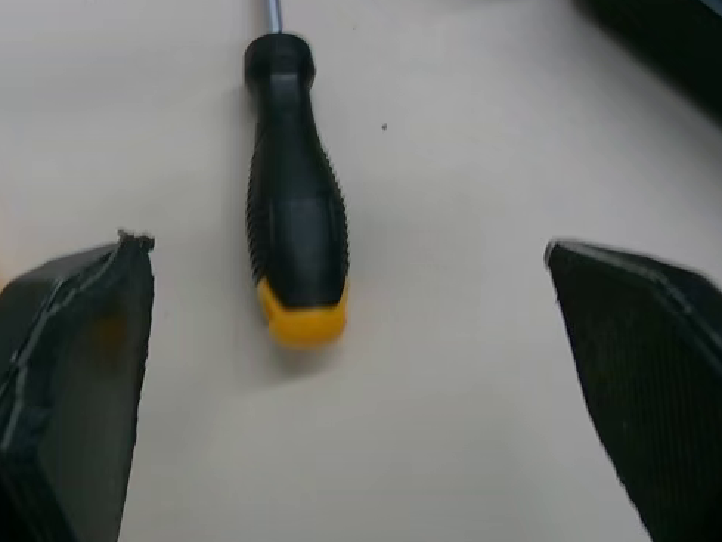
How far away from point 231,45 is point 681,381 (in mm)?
174

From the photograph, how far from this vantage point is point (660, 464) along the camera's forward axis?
0.239ft

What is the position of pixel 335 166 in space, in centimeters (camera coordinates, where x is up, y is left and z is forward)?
(3.2, 0.8, 17.9)

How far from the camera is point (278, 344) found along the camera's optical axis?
15.8 cm

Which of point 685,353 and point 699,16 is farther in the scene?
point 699,16

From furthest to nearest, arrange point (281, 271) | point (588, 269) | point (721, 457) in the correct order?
point (281, 271), point (588, 269), point (721, 457)

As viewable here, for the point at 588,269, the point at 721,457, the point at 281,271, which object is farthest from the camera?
the point at 281,271

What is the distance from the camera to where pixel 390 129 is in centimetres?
18.4

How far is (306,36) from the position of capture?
0.194m

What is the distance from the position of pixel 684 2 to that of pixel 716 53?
0.059 feet

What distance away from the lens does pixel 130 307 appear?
0.275 feet

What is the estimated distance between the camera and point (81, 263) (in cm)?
7.6

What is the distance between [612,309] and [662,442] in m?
0.019

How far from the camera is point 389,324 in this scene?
0.523 feet

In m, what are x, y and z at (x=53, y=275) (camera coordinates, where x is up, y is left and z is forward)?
(-0.001, 0.039, 0.070)

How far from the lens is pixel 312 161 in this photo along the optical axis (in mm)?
165

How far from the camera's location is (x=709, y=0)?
175 millimetres

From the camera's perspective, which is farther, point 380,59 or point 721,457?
point 380,59

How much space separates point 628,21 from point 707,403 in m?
0.165

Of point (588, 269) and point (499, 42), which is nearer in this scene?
point (588, 269)

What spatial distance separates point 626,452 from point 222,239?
123mm

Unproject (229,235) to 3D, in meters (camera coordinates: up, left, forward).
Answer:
(0.010, 0.039, 0.170)

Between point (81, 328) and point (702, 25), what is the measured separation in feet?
0.626
